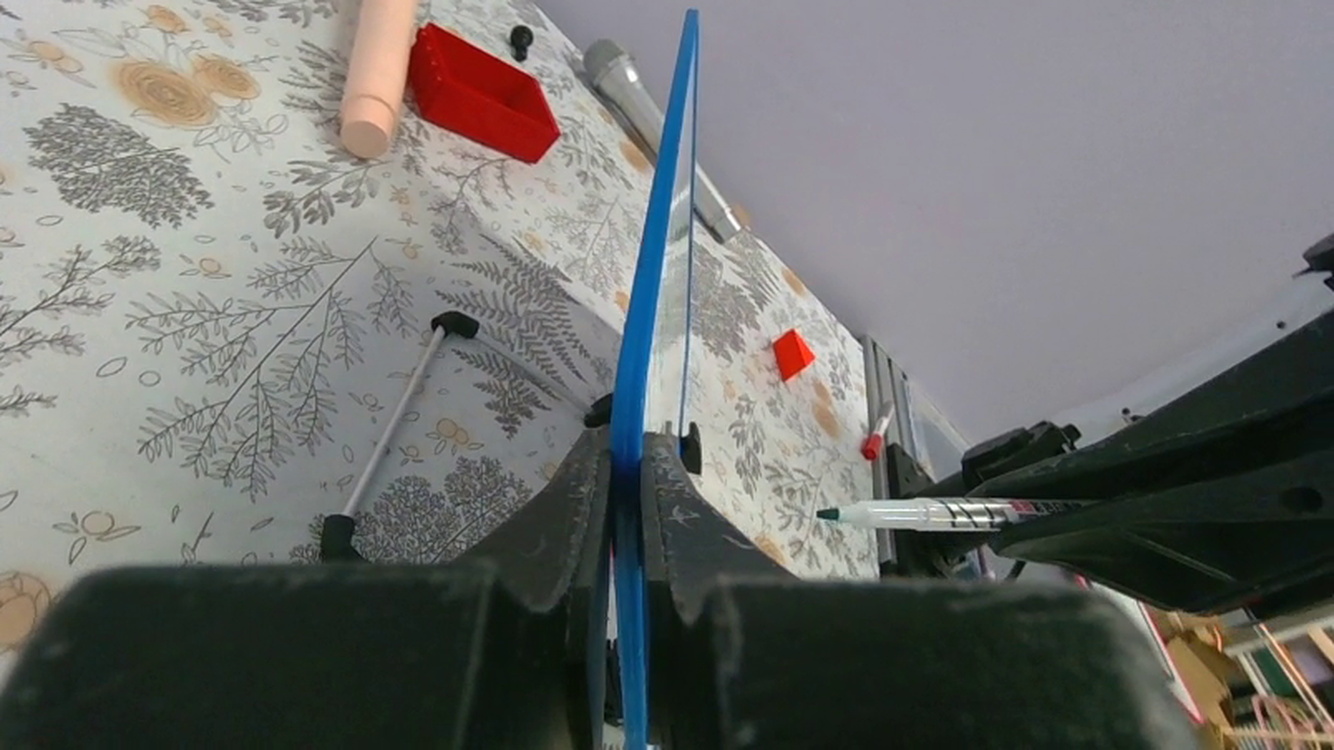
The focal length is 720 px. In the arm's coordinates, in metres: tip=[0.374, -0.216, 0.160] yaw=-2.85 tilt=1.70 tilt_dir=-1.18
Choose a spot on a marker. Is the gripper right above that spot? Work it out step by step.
Marker: pixel (906, 513)
Going straight down, the gripper lands at: (319, 694)
Error right in the image: about 0.105 m
Error up in the image: about 0.030 m
Image right, in the arm's axes = (cos(yaw), sin(yaw)) = (cos(-2.85), sin(-2.85)) = (-0.958, -0.287)
Image up, in the arm's axes = (-sin(yaw), cos(yaw)) = (0.287, -0.958)
Move = error right * image right + error up * image up = 0.105 * (-0.958, -0.287) + 0.030 * (0.287, -0.958) = (-0.092, -0.059) m
Target = tip + move = (0.374, -0.216) + (-0.092, -0.059) = (0.282, -0.275) m
Distance to move = sqrt((-0.092)^2 + (-0.059)^2) = 0.109 m
Lined up (within 0.02 m)? 0.109 >= 0.02, so no
